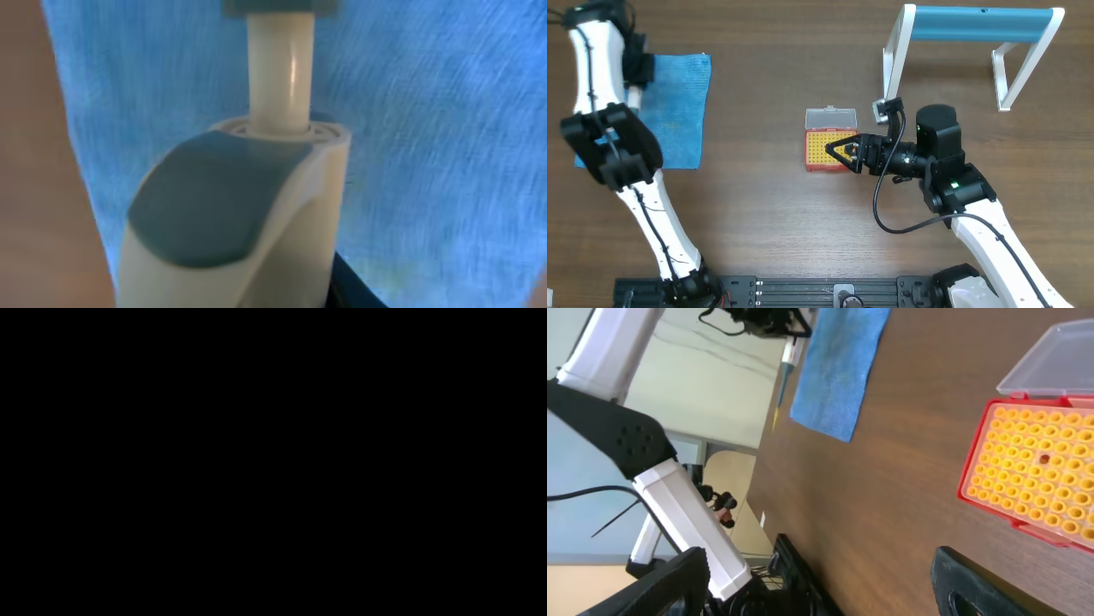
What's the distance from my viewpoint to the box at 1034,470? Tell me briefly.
Roughly 189 mm from the viewpoint.
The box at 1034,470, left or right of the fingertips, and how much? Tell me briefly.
Roughly 145 mm to the right for the box at 1034,470.
